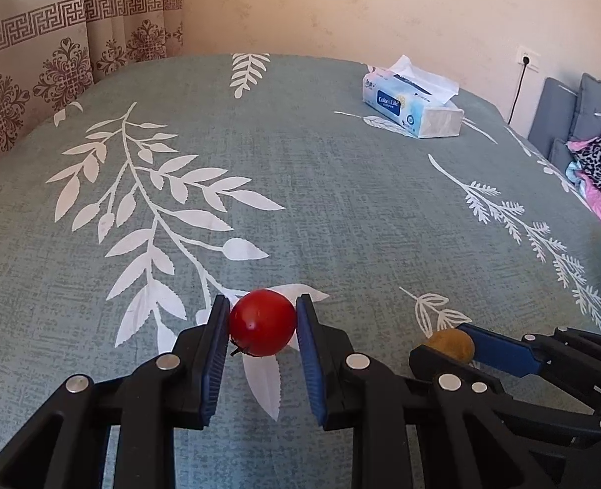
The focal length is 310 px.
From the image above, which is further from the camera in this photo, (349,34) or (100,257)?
(349,34)

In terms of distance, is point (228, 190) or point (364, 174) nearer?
point (228, 190)

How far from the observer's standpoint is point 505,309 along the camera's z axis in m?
0.183

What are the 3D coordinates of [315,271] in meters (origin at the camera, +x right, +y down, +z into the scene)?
(0.009, 0.016, 0.190)

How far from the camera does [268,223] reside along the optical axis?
214 mm

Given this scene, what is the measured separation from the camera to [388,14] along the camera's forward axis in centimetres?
87.7

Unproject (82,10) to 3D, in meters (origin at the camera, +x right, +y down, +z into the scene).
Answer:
(-0.354, -0.394, 0.298)

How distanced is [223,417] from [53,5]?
58.3 cm

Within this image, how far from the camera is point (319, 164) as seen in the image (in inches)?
10.80

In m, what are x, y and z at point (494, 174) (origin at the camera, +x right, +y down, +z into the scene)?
(0.247, -0.082, 0.322)

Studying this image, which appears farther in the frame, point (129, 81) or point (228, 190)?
point (129, 81)

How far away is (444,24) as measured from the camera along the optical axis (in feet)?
2.936

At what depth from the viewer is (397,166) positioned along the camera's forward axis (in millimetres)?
291

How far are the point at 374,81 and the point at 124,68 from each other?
0.430 m

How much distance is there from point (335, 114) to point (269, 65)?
0.178 meters

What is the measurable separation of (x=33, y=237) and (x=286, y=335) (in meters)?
0.197

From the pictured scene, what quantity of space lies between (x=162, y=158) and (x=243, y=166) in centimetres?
7.6

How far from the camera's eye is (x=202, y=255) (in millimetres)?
185

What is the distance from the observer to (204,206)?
0.217 m

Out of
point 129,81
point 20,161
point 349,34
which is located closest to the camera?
point 20,161

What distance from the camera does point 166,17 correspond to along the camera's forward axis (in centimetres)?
74.3

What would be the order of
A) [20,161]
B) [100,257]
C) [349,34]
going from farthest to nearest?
[349,34], [20,161], [100,257]

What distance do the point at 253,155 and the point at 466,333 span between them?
22.5 cm
